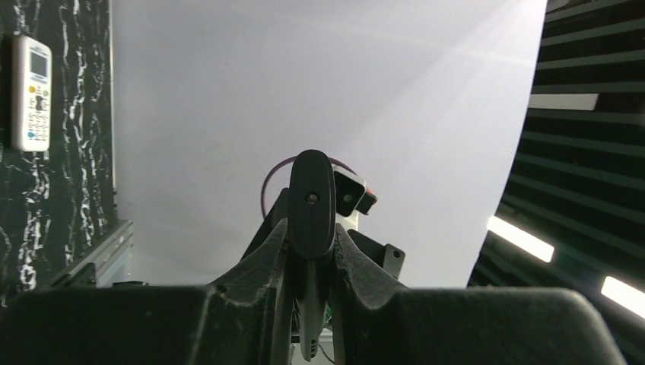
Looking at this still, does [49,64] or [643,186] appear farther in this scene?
[643,186]

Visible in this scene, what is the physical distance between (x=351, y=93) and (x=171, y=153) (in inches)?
17.17

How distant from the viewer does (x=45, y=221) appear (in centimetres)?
46.2

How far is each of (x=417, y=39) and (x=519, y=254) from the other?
2394mm

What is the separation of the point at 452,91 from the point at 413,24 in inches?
7.18

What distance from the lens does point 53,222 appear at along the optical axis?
48.2cm

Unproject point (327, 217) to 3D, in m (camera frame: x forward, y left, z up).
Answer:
(0.099, -0.003, -0.009)

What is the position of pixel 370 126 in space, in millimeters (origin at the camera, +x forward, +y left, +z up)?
(792, -130, 142)

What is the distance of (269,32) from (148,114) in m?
0.322

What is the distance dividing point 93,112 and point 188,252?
0.394m

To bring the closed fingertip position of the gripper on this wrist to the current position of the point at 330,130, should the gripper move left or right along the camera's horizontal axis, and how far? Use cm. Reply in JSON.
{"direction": "right", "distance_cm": 3.5}

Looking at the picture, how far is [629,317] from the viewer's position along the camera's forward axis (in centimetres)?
161.1

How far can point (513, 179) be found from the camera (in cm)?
261.3

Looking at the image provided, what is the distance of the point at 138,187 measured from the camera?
76.1 cm

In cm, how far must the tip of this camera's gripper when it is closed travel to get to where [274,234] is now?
3.1

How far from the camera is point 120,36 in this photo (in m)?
0.675

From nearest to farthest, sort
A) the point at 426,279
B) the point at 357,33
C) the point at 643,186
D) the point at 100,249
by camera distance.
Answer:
1. the point at 100,249
2. the point at 357,33
3. the point at 426,279
4. the point at 643,186

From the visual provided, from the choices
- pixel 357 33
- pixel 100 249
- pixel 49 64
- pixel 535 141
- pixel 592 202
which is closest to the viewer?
pixel 49 64

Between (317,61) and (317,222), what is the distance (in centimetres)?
70.5

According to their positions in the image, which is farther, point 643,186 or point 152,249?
point 643,186

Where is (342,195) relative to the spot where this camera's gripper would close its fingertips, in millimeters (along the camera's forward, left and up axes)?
(198, -30, 8)

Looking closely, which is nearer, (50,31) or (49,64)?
(49,64)

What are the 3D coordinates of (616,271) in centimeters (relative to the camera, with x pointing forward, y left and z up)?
(177.5, -164.0, -47.1)

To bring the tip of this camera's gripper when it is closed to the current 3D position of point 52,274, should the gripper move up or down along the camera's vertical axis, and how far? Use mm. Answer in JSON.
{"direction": "down", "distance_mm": 117}

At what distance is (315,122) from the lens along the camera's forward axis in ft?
2.539

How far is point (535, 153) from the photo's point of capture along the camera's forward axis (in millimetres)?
2419

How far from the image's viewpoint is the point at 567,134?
2.142 metres
